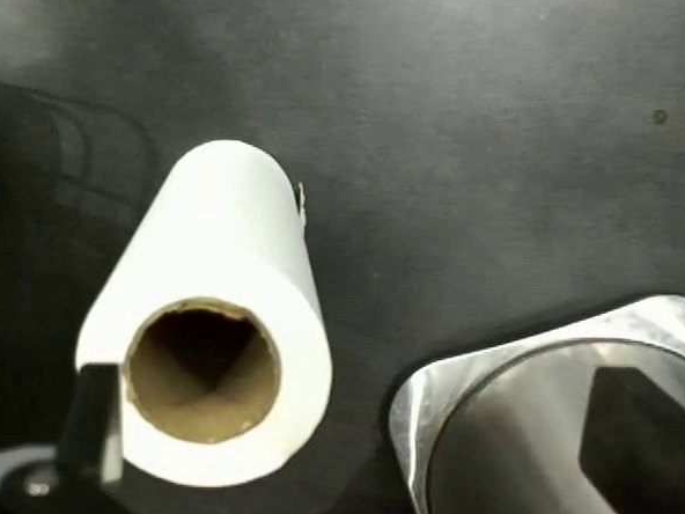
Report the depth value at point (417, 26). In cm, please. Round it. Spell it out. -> forty centimetres
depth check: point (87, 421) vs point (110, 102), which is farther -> point (110, 102)
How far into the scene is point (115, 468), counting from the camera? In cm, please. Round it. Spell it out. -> thirteen centimetres
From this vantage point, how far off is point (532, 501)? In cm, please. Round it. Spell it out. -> thirty-five centimetres
